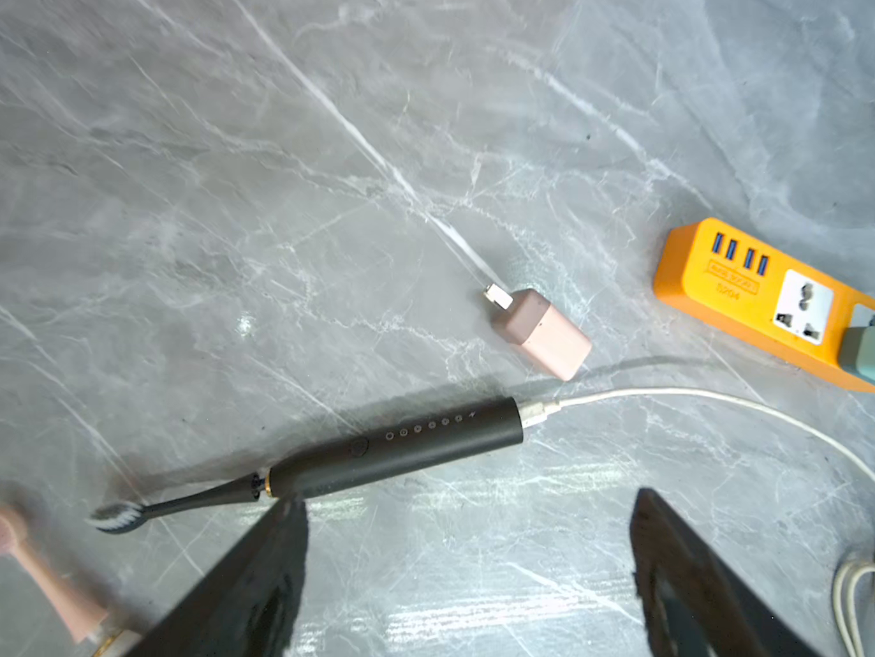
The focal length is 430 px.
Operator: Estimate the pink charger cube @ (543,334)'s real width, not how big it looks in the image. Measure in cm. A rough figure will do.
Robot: 3cm
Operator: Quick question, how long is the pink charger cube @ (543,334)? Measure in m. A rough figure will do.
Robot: 0.07m
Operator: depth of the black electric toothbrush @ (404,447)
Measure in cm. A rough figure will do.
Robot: 23cm
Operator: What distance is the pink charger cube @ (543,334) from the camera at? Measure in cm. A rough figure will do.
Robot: 22cm
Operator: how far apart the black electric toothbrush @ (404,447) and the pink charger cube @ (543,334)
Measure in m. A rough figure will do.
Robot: 0.09m
